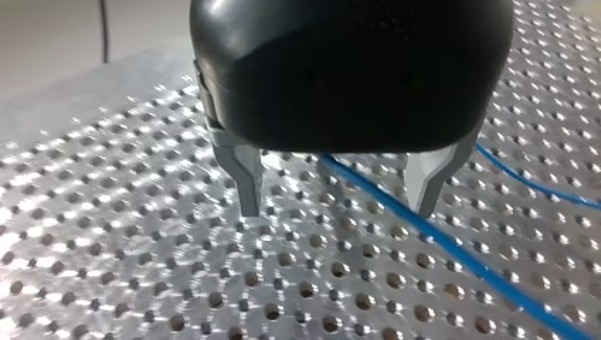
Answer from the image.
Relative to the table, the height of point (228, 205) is 0mm.
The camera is 202mm above the table.
